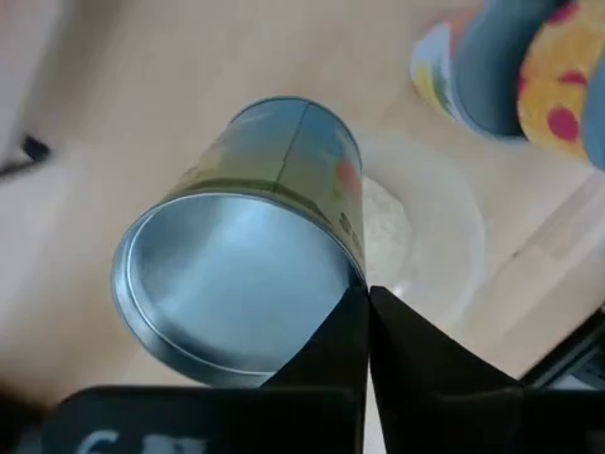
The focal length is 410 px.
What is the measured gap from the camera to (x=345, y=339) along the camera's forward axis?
0.073 m

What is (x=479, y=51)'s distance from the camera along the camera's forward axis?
0.538ft

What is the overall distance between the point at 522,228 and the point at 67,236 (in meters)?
0.319

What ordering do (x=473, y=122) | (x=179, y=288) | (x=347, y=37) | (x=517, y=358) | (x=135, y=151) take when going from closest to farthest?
(x=179, y=288)
(x=473, y=122)
(x=347, y=37)
(x=135, y=151)
(x=517, y=358)

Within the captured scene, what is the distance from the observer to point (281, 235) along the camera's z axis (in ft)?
0.397

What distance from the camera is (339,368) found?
0.208 feet

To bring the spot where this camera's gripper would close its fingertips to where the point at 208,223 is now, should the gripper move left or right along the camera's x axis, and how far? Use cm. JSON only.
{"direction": "left", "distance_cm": 4.4}

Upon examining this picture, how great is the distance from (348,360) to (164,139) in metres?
0.230

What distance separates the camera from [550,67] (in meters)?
0.147

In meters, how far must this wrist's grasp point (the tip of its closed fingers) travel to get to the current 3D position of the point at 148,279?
0.063

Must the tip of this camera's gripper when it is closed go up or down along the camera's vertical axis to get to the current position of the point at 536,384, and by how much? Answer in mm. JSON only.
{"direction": "down", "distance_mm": 114}

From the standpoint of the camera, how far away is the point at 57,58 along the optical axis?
24.4 cm

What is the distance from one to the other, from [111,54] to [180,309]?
18.6 cm

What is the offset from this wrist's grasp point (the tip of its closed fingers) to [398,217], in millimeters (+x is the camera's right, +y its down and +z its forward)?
(49, -27, 167)

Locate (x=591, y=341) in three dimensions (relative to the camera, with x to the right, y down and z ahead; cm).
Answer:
(23.6, 9.3, 31.5)

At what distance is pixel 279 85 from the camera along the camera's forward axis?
0.815ft

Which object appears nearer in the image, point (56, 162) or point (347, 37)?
point (347, 37)

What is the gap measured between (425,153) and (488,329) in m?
0.158

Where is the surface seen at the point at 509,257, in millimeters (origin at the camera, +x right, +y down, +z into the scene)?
(154, 23, 292)

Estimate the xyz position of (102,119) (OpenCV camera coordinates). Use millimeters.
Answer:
(-122, -66, 257)

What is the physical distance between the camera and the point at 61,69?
24.7 centimetres

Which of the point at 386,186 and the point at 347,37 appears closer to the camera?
the point at 347,37

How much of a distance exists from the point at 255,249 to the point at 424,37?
0.179 m

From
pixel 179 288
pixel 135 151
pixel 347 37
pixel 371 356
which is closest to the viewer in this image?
pixel 371 356

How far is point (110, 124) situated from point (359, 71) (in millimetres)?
157

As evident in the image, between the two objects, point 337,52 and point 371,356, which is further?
point 337,52

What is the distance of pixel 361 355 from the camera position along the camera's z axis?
6.8cm
